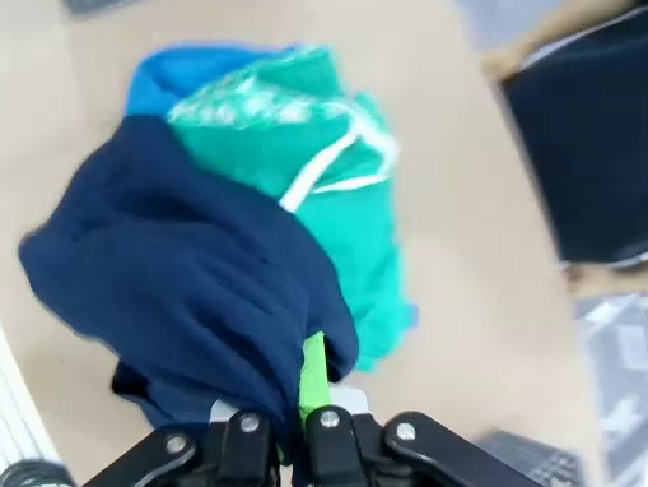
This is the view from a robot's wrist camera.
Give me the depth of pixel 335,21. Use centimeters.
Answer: Approximately 46.8 cm.
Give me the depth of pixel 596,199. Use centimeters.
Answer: Approximately 55.5 cm.
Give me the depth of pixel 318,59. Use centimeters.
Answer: Approximately 36.8 cm.
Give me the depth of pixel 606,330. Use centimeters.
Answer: Approximately 155.6 cm.
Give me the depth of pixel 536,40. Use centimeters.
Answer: Approximately 61.9 cm.
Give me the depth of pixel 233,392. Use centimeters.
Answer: Approximately 12.0 cm.
